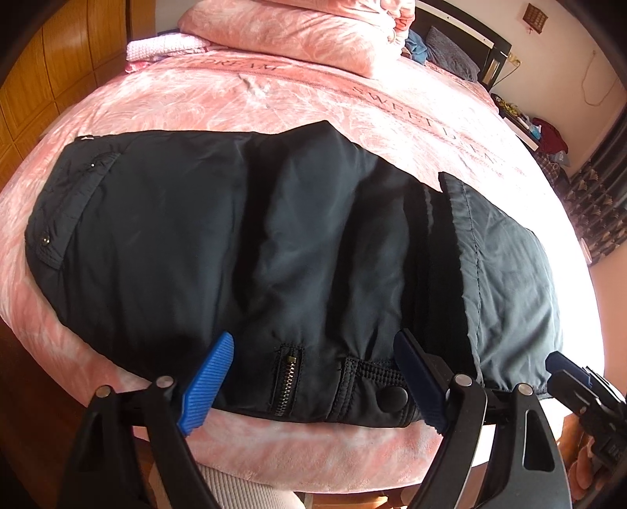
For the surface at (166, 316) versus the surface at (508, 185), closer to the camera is the surface at (166, 316).
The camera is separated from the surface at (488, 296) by 0.15 m.
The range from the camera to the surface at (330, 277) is 0.16 m.
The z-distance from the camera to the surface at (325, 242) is 0.17 m.
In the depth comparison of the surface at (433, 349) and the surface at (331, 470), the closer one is the surface at (331, 470).
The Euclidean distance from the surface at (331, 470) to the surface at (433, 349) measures 0.11 m.
